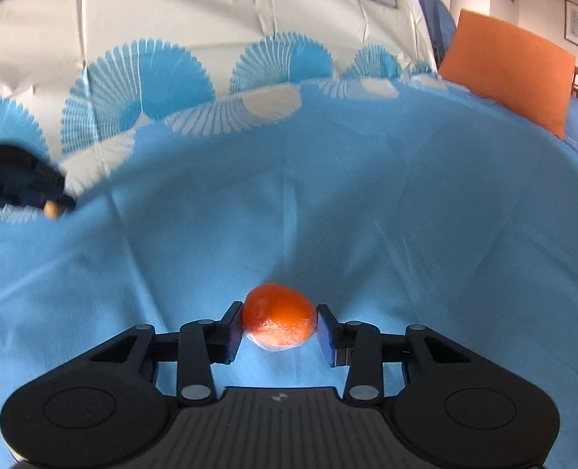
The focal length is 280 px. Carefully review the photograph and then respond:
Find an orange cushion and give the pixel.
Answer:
(512,64)

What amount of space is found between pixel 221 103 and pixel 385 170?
29.4 cm

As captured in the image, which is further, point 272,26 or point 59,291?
point 272,26

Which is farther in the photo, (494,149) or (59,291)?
(494,149)

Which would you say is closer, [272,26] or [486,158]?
[486,158]

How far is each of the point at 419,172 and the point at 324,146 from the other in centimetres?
11.7

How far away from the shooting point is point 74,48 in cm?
26.5

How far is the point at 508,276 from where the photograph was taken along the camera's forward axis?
180 millimetres

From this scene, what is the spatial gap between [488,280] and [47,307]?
0.341 metres

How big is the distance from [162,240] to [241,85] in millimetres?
381

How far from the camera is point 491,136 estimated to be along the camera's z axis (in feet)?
1.383

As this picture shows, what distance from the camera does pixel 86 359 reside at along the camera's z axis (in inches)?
2.35

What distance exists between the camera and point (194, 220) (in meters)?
0.231

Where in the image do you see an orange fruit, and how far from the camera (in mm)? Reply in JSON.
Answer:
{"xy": [279, 316], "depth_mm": 124}

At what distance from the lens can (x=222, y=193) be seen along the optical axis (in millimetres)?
260

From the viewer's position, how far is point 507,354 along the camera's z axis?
131 mm

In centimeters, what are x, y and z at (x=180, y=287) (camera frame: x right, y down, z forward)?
(-7.2, 3.5, 18.0)

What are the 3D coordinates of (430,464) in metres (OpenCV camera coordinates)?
(0.025, 0.040, 0.033)

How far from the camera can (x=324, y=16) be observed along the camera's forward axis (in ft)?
1.640
